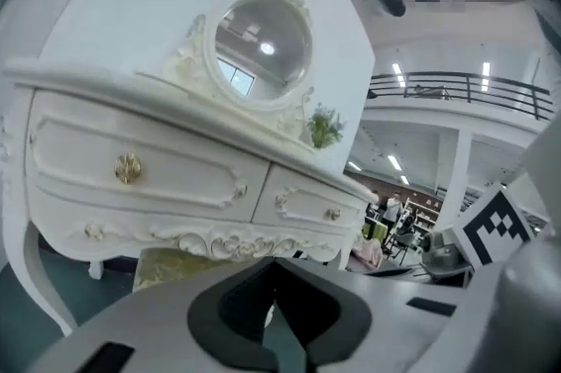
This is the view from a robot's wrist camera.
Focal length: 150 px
Operator: Now find how far the small plant at x=324, y=126 is from the stool cushion at x=170, y=267. In centimetres, please.
Robot: 78.6
Operator: I'm trying to tell which is farther from the camera, the small plant at x=324, y=126 or the stool cushion at x=170, y=267.
Robot: small plant
Operator: Find the true width of the small plant at x=324, y=126. In centimetres, please.
Robot: 15.9
